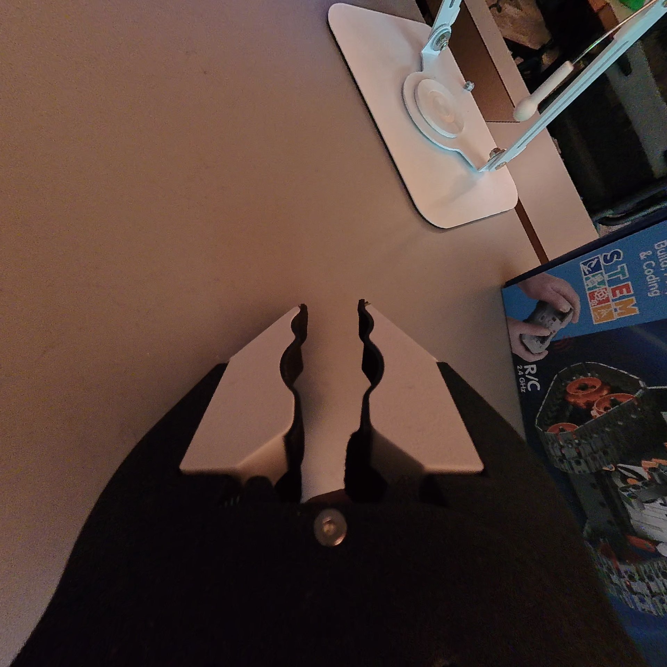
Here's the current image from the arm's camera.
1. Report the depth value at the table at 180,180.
16.1 centimetres
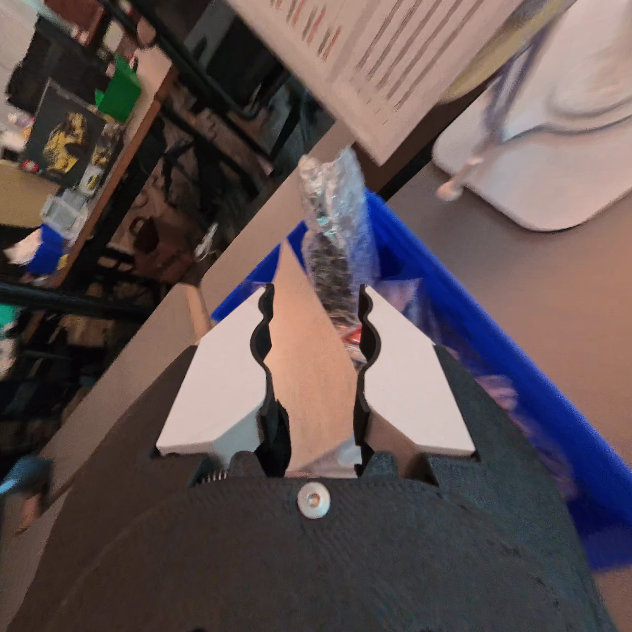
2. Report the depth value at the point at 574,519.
16.1 centimetres
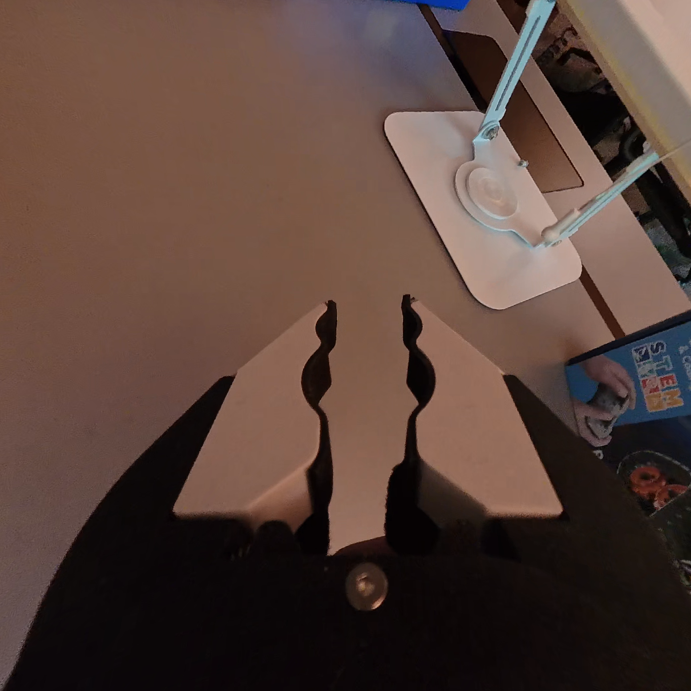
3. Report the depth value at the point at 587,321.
34.9 centimetres
